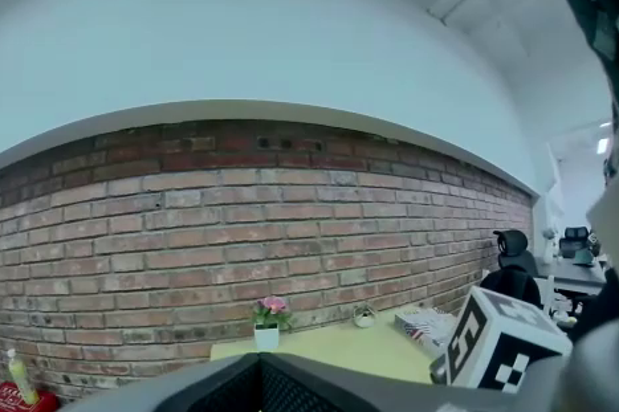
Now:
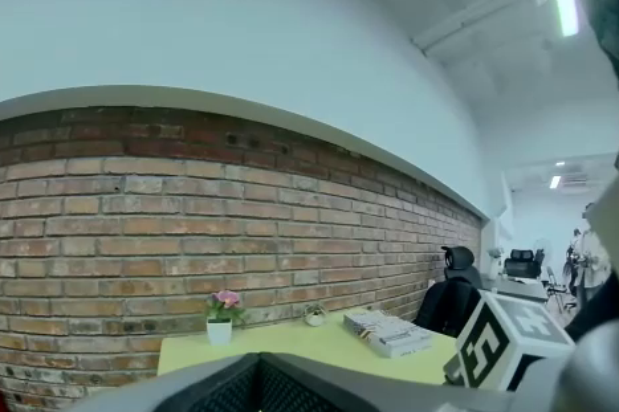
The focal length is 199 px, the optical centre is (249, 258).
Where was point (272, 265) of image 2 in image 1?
[317, 267]
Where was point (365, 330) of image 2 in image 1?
[417, 331]
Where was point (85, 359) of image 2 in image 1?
[139, 366]
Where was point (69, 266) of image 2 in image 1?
[120, 282]
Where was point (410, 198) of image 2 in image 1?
[455, 181]
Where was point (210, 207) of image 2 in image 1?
[249, 214]
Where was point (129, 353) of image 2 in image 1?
[180, 359]
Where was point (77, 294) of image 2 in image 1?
[129, 307]
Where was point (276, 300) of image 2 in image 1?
[323, 302]
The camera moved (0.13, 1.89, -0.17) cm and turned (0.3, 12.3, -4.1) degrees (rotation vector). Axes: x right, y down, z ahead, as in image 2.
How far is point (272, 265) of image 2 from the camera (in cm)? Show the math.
Same point in image 1: (317, 267)
Lens distortion: small
With the camera's turn undone = (317, 267) rotated by (-0.3, -12.3, 4.1) degrees = (271, 271)
Shift in y = 271 - 265 = 6 px, too small to triangulate
Depth ≈ 66.3 cm
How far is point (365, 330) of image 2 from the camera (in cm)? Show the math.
Same point in image 1: (417, 331)
Lens distortion: too large to triangulate
Depth ≈ 52.8 cm
